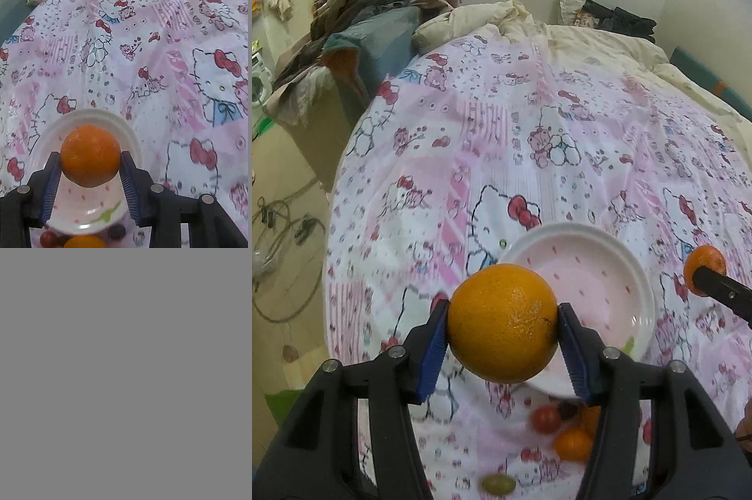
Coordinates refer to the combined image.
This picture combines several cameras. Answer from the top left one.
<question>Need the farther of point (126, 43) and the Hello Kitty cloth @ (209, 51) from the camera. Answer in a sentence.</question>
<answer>Point (126, 43) is the more distant one.</answer>
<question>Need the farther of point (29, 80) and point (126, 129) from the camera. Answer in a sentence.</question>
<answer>Point (29, 80) is the more distant one.</answer>
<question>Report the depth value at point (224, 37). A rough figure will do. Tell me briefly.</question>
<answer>Maybe 0.26 m.</answer>
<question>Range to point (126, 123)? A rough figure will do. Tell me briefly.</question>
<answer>Depth: 0.25 m.</answer>
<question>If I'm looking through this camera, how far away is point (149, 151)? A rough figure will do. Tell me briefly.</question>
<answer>About 0.25 m.</answer>
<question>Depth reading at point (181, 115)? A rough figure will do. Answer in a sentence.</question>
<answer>Its depth is about 0.23 m.</answer>
